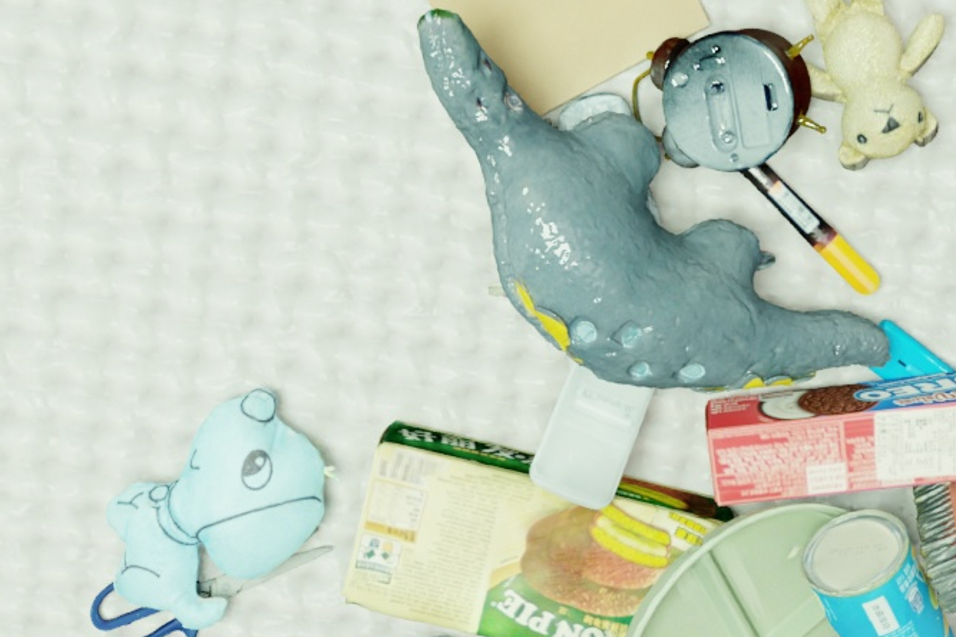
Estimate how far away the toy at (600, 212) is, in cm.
78.4
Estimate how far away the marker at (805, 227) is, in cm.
84.5
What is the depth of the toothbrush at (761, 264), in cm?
84.8
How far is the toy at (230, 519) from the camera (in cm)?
86.0
